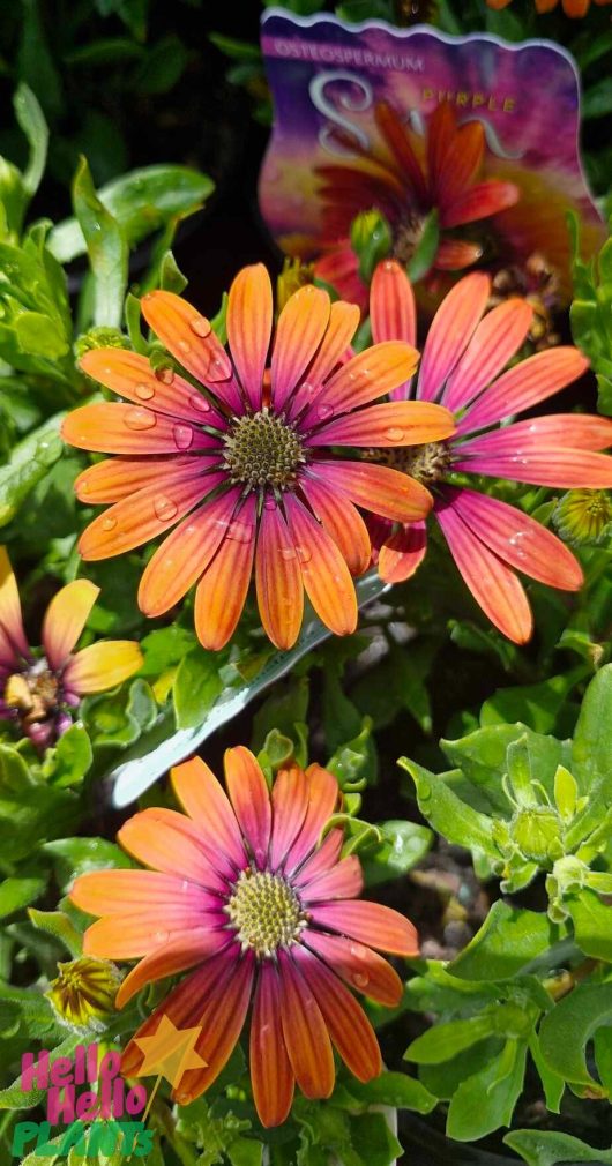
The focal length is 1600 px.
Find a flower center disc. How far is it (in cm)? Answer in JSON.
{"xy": [262, 451], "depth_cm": 27.5}
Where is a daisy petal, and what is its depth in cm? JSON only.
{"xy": [269, 1052], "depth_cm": 25.5}
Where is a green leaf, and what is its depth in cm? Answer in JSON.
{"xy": [102, 248], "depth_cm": 32.7}
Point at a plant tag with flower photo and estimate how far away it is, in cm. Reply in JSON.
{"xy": [424, 152], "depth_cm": 33.8}
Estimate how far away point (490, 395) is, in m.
0.288
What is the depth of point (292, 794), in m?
0.276
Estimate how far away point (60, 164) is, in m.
0.427
